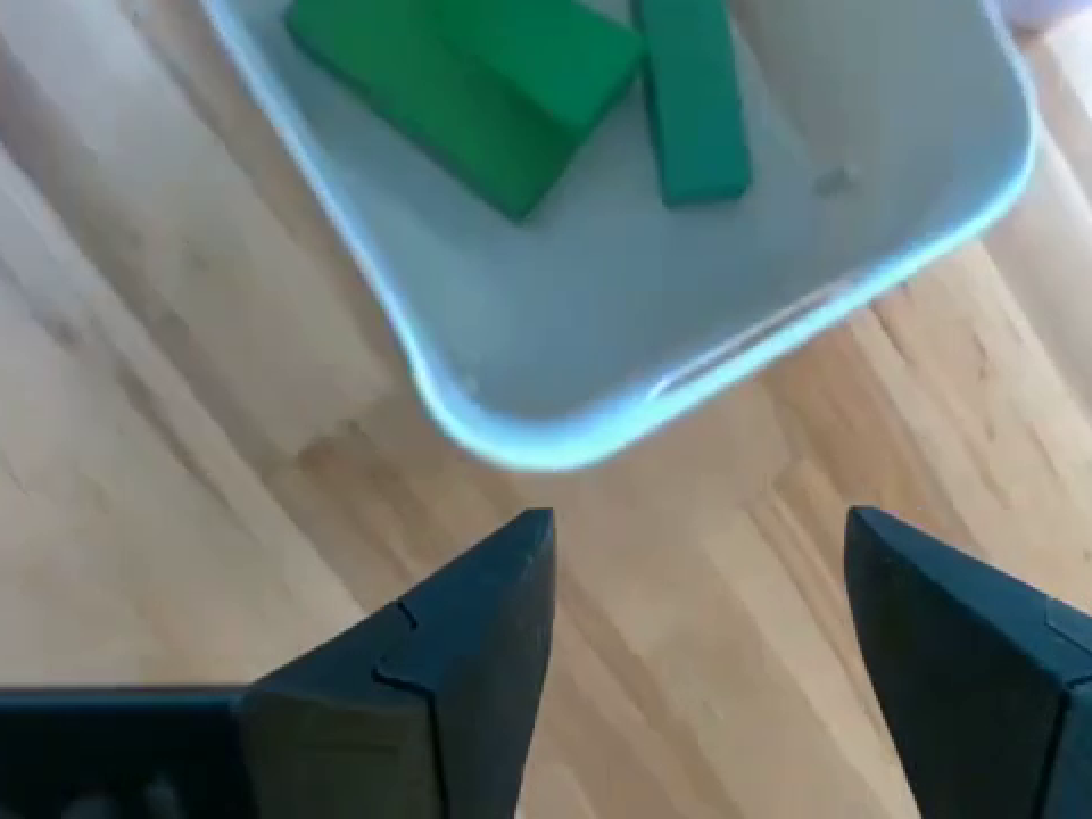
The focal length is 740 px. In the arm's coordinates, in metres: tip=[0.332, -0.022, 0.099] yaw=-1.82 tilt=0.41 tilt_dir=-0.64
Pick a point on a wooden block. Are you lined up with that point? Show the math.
Wooden block: at (695, 98)
Where the gripper would land: (613, 481)
Error right in the image: about 0.020 m
Error up in the image: about 0.109 m
Image right, in the arm's axes = (cos(yaw), sin(yaw)) = (cos(-1.82), sin(-1.82)) = (-0.247, -0.969)
Image up, in the arm's axes = (-sin(yaw), cos(yaw)) = (0.969, -0.247)
Move = error right * image right + error up * image up = 0.020 * (-0.247, -0.969) + 0.109 * (0.969, -0.247) = (0.101, -0.046) m
Target = tip + move = (0.332, -0.022) + (0.101, -0.046) = (0.433, -0.068) m
Length of the move = sqrt(0.101^2 + (-0.046)^2) = 0.111 m
Lined up (within 0.02 m)? 0.111 >= 0.02, so no
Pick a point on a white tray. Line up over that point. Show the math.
White tray: at (583, 319)
Where the gripper would land: (613, 481)
Error right in the image: about -0.010 m
Error up in the image: about 0.048 m
Image right, in the arm's axes = (cos(yaw), sin(yaw)) = (cos(-1.82), sin(-1.82)) = (-0.247, -0.969)
Image up, in the arm's axes = (-sin(yaw), cos(yaw)) = (0.969, -0.247)
Move = error right * image right + error up * image up = -0.010 * (-0.247, -0.969) + 0.048 * (0.969, -0.247) = (0.049, -0.002) m
Target = tip + move = (0.332, -0.022) + (0.049, -0.002) = (0.381, -0.024) m
Length of the move = sqrt(0.049^2 + (-0.002)^2) = 0.049 m
Already lined up (within 0.02 m)? 0.049 >= 0.02, so no
